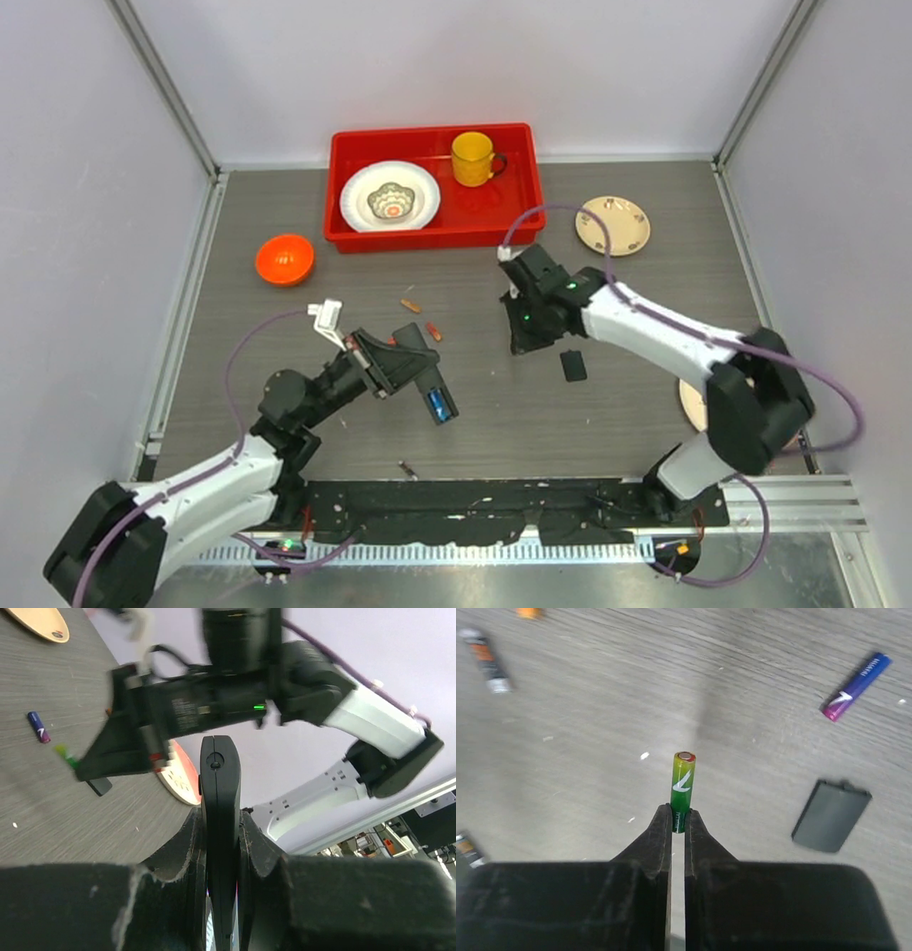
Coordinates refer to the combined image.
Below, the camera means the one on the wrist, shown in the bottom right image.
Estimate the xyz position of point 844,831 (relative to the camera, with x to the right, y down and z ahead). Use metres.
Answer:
(0.121, 0.039, 0.210)

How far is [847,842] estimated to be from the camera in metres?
0.219

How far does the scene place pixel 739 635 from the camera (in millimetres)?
168

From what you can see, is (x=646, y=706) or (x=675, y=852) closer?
(x=646, y=706)

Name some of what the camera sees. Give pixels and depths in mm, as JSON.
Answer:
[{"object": "green battery", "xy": [683, 789], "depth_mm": 138}, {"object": "blue-purple battery", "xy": [856, 676], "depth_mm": 162}]

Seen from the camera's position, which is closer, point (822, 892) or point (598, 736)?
point (822, 892)

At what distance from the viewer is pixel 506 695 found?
8.28 inches

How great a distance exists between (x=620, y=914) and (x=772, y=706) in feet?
0.569

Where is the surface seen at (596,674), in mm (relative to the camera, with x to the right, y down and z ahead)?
(-62, -72, 193)

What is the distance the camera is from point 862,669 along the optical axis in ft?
0.525

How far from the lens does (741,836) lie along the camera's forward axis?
0.233 m

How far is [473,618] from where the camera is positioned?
18.9cm

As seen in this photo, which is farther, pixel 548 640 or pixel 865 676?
pixel 548 640

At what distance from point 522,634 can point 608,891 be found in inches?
8.55

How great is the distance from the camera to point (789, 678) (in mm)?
174

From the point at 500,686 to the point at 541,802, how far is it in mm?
102

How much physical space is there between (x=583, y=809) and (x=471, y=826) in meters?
0.134

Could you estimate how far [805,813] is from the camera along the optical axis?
210 millimetres
